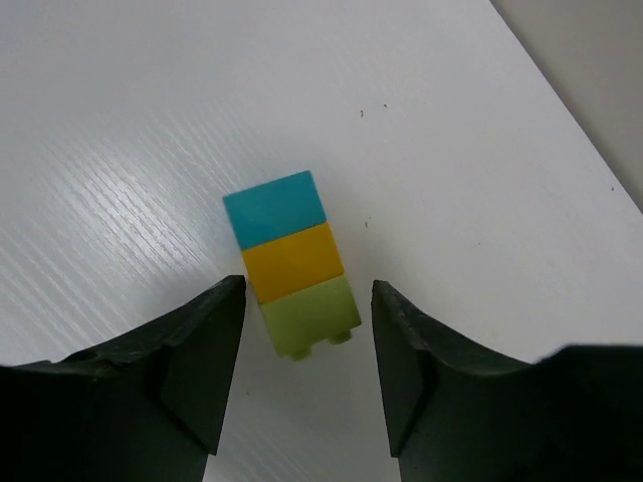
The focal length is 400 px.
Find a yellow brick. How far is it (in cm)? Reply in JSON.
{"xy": [295, 261], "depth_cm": 13.3}
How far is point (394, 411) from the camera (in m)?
0.098
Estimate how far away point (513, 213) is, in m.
0.196
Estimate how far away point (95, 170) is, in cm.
15.5
